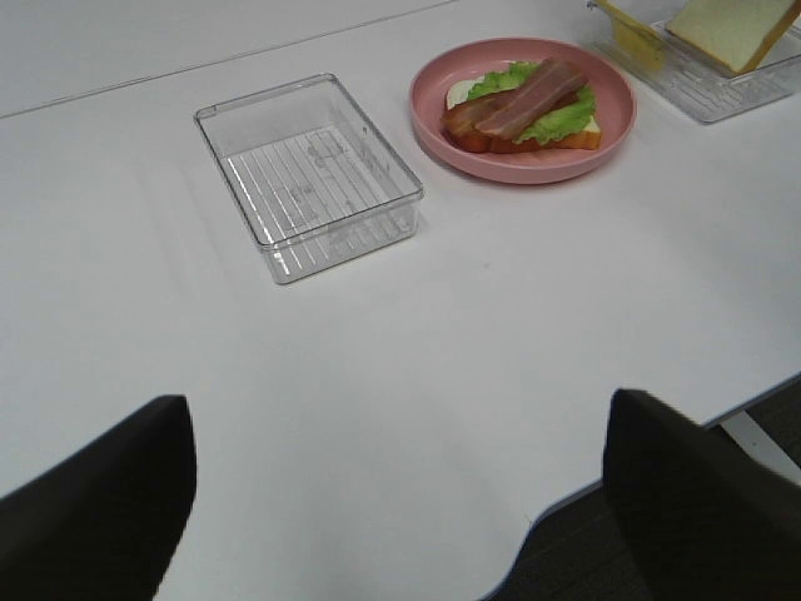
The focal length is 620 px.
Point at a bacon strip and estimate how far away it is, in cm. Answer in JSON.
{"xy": [557, 78], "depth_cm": 56.3}
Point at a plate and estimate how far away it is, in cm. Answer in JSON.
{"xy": [468, 61], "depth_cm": 63.5}
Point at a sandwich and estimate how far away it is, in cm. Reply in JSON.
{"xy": [530, 107], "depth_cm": 54.9}
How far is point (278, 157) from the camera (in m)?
0.576
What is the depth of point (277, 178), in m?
0.556
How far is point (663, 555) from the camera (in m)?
0.100
